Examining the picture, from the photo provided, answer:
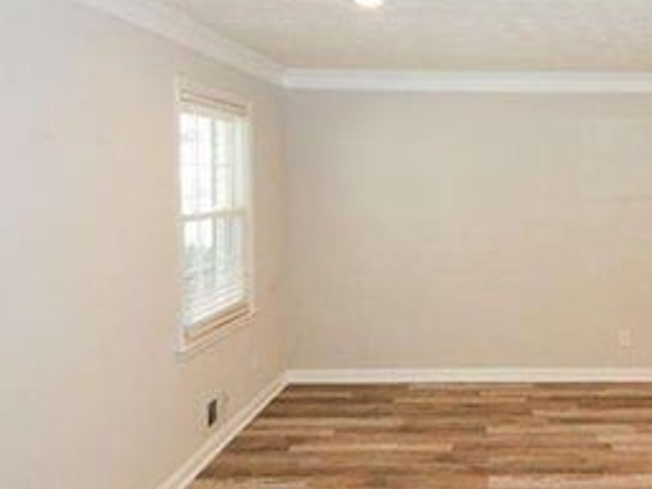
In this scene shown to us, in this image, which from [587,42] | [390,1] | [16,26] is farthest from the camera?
[587,42]

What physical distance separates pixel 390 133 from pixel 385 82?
0.38m

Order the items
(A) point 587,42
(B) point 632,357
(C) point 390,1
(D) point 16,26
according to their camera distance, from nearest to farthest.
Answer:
(D) point 16,26
(C) point 390,1
(A) point 587,42
(B) point 632,357

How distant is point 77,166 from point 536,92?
452 cm

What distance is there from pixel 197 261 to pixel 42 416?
2.29m

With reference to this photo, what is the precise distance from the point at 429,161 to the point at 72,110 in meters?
4.22

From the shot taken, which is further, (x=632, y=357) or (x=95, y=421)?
(x=632, y=357)

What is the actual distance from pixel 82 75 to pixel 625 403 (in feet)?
14.5

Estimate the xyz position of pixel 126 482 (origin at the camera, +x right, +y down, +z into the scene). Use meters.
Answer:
(-0.85, 1.04, 4.69)

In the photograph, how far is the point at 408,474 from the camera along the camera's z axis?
217 inches

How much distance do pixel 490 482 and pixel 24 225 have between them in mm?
2684

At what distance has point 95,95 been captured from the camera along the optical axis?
4.49m

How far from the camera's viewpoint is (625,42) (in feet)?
19.7

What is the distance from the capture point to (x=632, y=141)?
7823 mm

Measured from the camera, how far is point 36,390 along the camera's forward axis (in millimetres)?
3853

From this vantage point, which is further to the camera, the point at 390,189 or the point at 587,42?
the point at 390,189

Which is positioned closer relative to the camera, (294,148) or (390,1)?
(390,1)

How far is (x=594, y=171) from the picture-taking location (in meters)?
7.89

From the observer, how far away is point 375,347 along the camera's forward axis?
8.19 meters

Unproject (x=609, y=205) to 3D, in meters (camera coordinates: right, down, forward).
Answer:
(2.17, -0.32, 7.87)

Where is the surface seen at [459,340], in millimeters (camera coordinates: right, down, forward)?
(1041, 741, 8111)

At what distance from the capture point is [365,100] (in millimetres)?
8159

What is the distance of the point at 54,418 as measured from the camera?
13.1 feet
